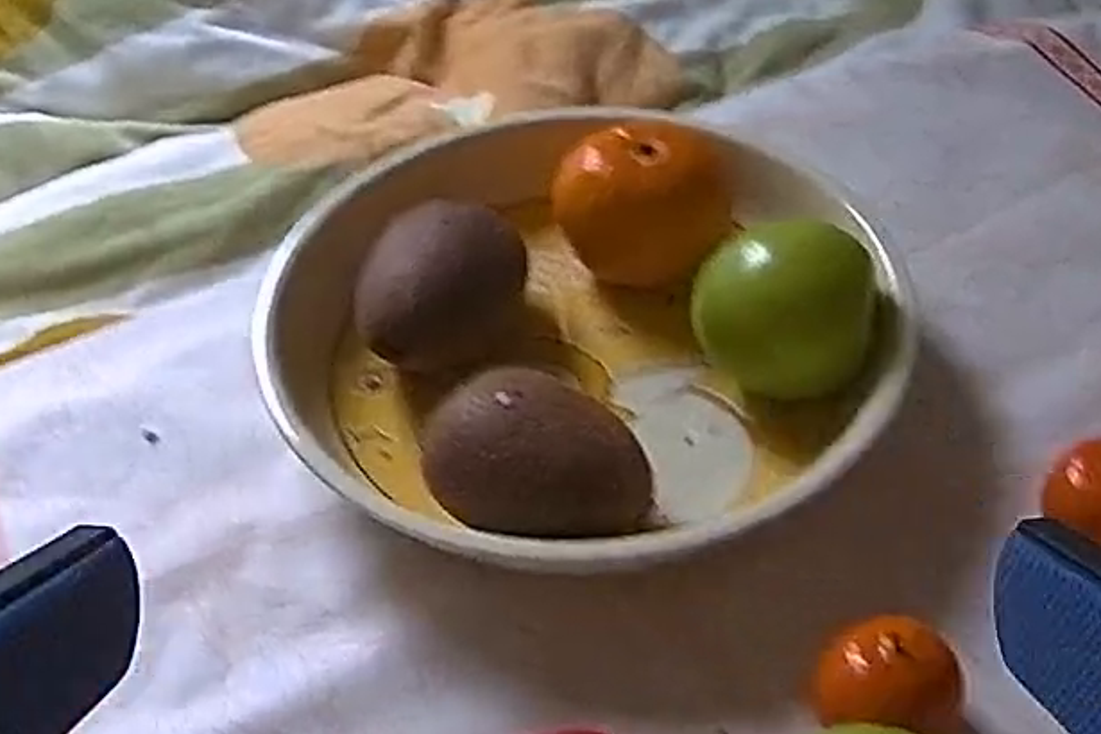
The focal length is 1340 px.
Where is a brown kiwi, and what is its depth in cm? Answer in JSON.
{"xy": [435, 280], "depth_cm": 39.7}
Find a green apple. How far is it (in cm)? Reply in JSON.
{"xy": [779, 307], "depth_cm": 37.4}
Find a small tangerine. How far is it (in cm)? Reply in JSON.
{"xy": [888, 668], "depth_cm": 29.6}
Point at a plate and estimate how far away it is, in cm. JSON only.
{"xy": [299, 369], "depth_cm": 39.5}
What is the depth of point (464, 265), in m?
0.40
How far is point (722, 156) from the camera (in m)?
0.46
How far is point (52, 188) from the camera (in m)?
0.79
